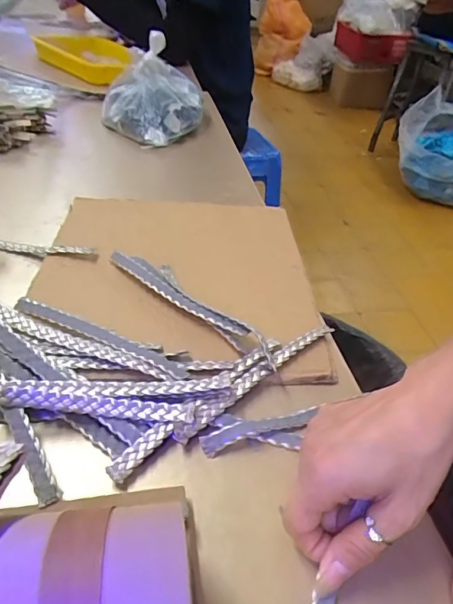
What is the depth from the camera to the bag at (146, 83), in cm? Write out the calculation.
Edge pixels: (165, 38), (102, 123)
Real span parallel to the image plane: about 16.8 cm
Span in the image = sqrt((165 - 102)^2 + (123 - 38)^2) = 106 px
Focal length: about 470 px
Distance = focal length * real span / span in the image = 470 * 16.8 / 106 = 74.5 cm
